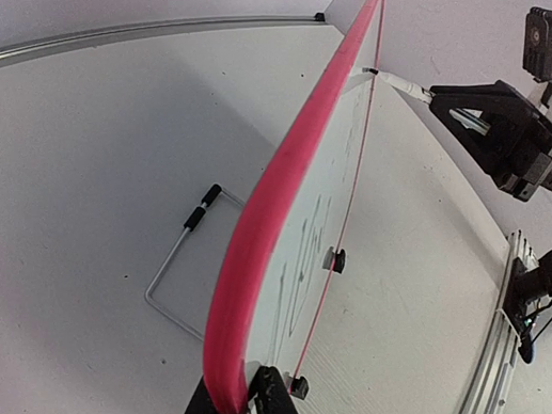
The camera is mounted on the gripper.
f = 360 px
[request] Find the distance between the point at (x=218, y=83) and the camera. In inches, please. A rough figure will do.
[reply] About 20 inches.
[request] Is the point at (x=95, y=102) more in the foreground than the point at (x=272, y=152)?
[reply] Yes.
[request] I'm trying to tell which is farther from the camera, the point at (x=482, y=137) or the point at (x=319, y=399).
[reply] The point at (x=319, y=399).
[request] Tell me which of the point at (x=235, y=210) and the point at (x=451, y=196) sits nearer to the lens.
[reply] The point at (x=235, y=210).
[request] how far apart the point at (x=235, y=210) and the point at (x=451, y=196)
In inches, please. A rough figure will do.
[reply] About 20 inches.
